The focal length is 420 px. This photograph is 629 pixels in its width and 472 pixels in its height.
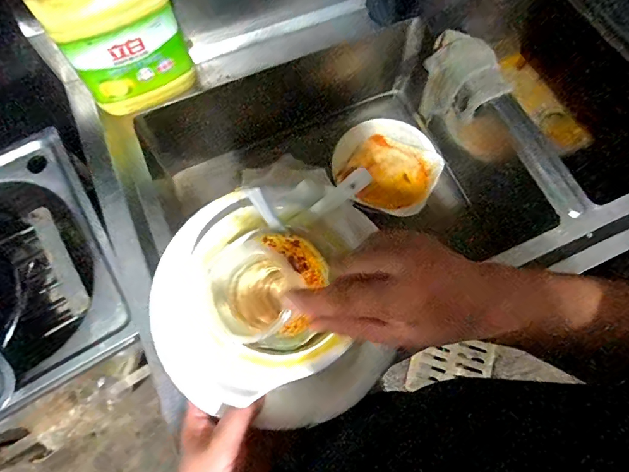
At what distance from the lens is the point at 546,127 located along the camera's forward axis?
95.9 cm

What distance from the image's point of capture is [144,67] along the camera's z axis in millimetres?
550

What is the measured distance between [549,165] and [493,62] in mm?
194

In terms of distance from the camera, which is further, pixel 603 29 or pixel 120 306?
pixel 603 29

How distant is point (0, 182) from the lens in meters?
0.673

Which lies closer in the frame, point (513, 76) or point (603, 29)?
point (603, 29)

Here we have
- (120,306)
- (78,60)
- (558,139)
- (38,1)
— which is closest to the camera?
(38,1)

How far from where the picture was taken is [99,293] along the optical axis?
62.0 cm

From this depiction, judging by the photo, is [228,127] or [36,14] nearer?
[36,14]

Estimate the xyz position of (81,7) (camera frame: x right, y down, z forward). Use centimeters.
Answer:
(-25.9, -25.4, 46.4)

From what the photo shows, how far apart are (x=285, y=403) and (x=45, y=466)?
1.260 meters

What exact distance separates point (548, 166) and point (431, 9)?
0.339 metres

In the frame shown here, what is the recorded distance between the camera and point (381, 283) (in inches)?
10.01

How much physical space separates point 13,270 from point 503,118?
31.86 inches

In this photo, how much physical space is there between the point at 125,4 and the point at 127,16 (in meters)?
0.012

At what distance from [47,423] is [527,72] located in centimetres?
130.0

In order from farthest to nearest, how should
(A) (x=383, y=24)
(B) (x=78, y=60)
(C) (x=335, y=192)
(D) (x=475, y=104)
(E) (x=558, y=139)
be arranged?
(E) (x=558, y=139), (A) (x=383, y=24), (D) (x=475, y=104), (B) (x=78, y=60), (C) (x=335, y=192)

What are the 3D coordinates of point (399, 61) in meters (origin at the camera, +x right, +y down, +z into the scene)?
(0.166, -0.341, 0.814)

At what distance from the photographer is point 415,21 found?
746 millimetres

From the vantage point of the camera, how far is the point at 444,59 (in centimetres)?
65.4

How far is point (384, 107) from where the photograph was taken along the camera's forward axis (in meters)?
0.894

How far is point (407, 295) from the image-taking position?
24.9 centimetres

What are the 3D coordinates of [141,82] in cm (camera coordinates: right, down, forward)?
(-23.8, -21.0, 57.3)
